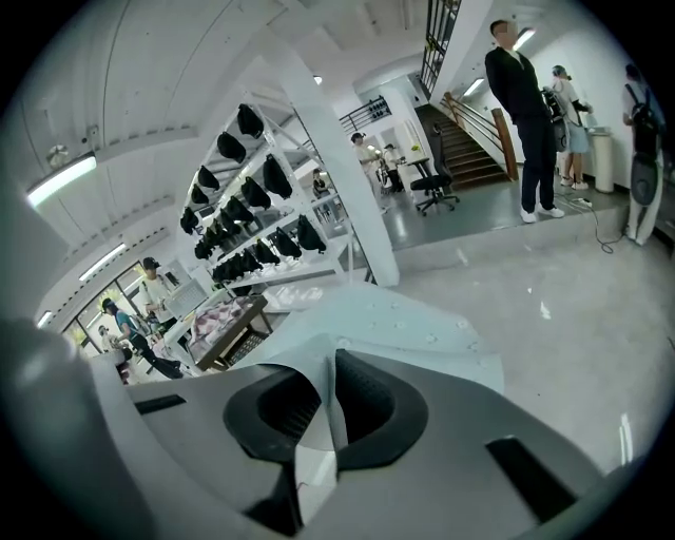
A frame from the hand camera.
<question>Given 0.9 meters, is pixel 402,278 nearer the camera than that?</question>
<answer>No</answer>
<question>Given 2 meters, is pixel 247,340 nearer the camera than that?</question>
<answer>Yes</answer>
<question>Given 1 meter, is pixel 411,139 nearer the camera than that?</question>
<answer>No</answer>
